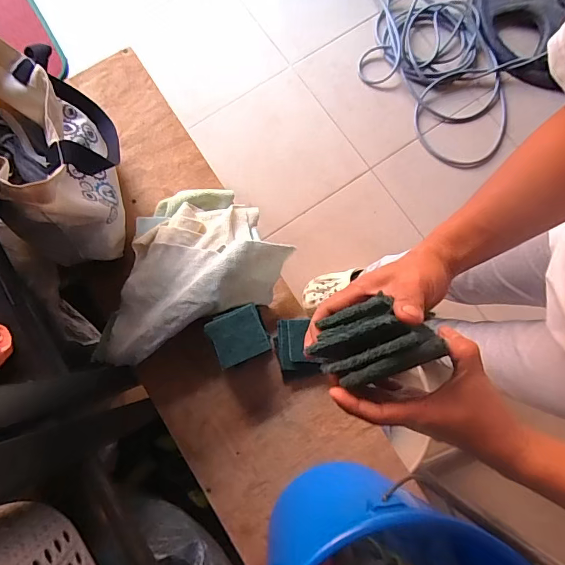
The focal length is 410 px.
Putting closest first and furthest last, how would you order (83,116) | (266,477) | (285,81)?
1. (83,116)
2. (266,477)
3. (285,81)

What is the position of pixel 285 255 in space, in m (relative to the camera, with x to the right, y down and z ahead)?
(0.002, -0.046, 0.674)

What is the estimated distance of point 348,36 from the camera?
1278 mm

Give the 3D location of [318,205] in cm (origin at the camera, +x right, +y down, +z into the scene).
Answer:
(9.9, -22.0, 118.2)

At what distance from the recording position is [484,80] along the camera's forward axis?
4.267ft

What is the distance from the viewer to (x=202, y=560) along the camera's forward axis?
61.5 cm

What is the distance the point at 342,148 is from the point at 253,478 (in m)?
0.92

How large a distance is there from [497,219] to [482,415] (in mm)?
163

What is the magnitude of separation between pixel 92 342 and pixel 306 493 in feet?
1.41

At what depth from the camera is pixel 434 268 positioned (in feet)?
1.15

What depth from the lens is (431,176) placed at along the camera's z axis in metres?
1.23

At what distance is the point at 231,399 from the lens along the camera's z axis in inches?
27.55

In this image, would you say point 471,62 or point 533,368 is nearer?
point 533,368

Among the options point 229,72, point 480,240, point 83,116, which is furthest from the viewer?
point 229,72

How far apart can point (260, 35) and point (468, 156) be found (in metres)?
0.78

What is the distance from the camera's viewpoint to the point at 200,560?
614 millimetres

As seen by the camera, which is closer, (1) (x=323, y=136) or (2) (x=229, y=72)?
(1) (x=323, y=136)

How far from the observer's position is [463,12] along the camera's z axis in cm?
130.9

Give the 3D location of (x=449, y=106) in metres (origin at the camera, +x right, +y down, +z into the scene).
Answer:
(0.497, -0.530, 1.276)

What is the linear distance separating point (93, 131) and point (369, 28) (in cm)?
105.2

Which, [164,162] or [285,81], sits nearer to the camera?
[164,162]

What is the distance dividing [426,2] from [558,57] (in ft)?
3.96

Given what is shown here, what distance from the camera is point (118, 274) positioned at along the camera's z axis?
2.541 feet
